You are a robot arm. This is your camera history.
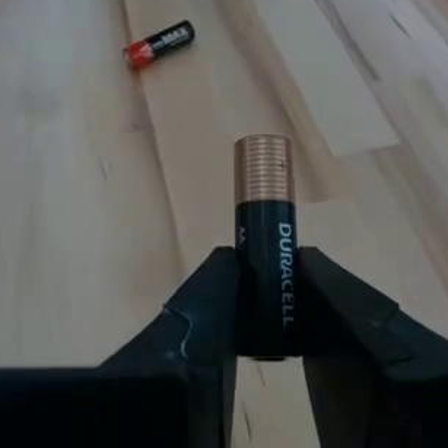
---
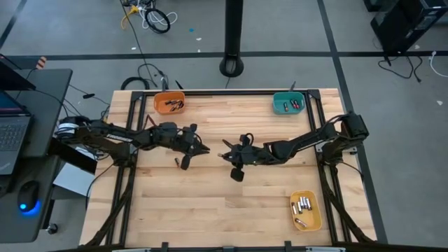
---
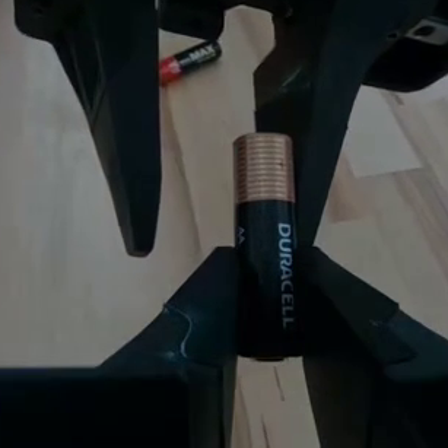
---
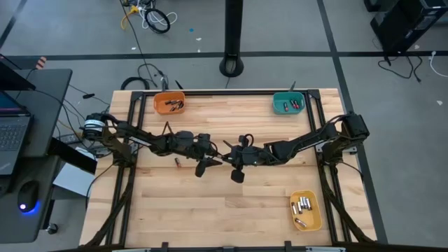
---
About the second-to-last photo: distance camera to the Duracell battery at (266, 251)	9.8 centimetres
